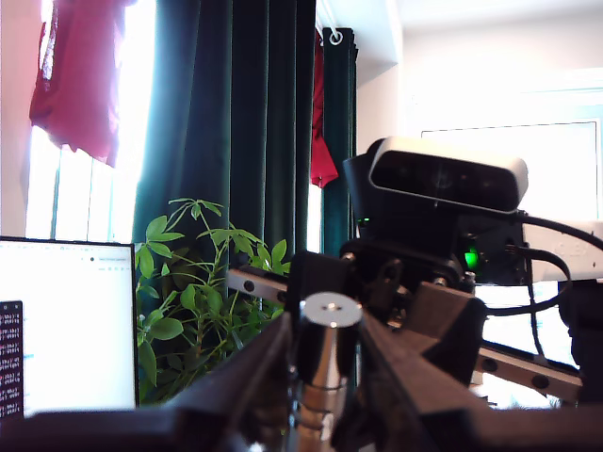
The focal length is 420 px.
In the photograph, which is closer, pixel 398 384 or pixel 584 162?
pixel 398 384

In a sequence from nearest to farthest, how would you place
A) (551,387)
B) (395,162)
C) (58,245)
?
1. (551,387)
2. (395,162)
3. (58,245)

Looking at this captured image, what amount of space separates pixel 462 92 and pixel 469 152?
8.148 ft

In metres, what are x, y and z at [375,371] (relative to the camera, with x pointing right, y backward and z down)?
(0.016, -0.105, 0.034)

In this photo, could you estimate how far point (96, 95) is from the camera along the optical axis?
72.7 cm

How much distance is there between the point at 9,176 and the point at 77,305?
0.271m

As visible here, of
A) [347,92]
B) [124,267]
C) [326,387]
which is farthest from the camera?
[347,92]

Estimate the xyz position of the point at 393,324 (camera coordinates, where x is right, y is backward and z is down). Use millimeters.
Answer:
(40, -210, 44)

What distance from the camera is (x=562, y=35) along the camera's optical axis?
7.678ft

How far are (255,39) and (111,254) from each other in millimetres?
925

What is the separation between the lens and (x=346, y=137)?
216.1 centimetres

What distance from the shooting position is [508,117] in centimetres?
236.2

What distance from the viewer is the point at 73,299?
521mm

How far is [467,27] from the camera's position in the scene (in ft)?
8.122

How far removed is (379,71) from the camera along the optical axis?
2484 millimetres

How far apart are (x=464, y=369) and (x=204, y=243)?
769 millimetres

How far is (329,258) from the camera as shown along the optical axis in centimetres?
20.2

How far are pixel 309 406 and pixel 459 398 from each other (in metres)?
0.050

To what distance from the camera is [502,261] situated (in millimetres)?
302

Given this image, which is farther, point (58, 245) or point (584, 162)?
point (584, 162)

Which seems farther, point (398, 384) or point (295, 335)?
point (295, 335)

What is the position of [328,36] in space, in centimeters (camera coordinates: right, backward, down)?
(8.7, -229.3, -106.5)

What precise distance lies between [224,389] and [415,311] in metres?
0.110
